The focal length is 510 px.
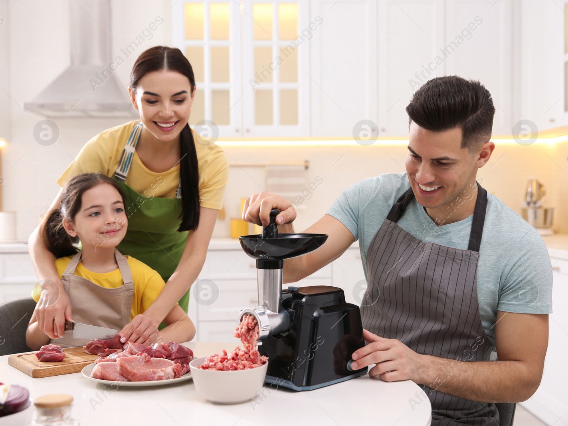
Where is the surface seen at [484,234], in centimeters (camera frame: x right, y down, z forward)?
(53, 6, 136)

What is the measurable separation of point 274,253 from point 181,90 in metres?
0.94

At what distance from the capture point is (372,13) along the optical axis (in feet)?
11.9

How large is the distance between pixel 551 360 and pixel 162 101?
8.27ft

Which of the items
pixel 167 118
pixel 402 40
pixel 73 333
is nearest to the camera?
pixel 73 333

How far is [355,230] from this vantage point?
163 cm

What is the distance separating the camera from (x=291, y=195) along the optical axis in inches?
157

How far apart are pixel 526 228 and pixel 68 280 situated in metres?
1.42

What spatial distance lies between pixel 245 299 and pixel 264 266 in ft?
8.10

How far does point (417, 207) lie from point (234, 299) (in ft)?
7.01

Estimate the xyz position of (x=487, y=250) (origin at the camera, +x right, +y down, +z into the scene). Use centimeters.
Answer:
(53, 10, 133)

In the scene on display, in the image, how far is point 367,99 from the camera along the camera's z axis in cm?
367

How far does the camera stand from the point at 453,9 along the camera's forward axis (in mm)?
3659

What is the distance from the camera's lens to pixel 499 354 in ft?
4.17

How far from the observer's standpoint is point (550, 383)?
2.89 meters

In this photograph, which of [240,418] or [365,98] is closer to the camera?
[240,418]

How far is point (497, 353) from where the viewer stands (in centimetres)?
129

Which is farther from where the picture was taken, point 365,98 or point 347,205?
point 365,98

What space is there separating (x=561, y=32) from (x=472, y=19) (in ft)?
2.15

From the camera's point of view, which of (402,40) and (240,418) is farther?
(402,40)

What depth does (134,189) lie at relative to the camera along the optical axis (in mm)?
2036

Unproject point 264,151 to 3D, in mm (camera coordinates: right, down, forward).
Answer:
(-150, -482, 4016)

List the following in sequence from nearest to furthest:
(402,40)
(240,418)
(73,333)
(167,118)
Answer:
(240,418) < (73,333) < (167,118) < (402,40)
